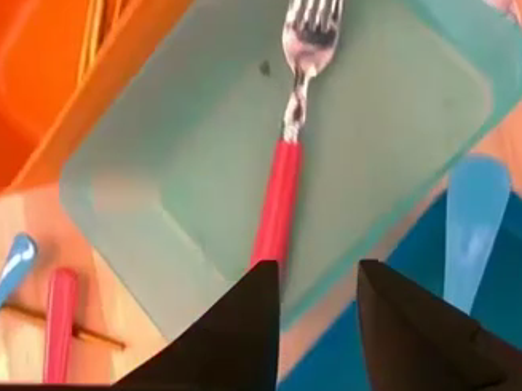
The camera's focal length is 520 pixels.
**Quick one: lateral offset from the jaws to the blue-handled utensil at x=471, y=224?
(1) 6.1 cm left
(2) 6.1 cm right**
2

**Is 40 cm more than the distance from the fingertips to the red-handled fork at x=294, y=138?
(1) Yes
(2) No**
1

**Would the blue-handled utensil at x=471, y=224 remain out ahead of the end effector after it moves 20 cm forward?
(1) Yes
(2) No**
2

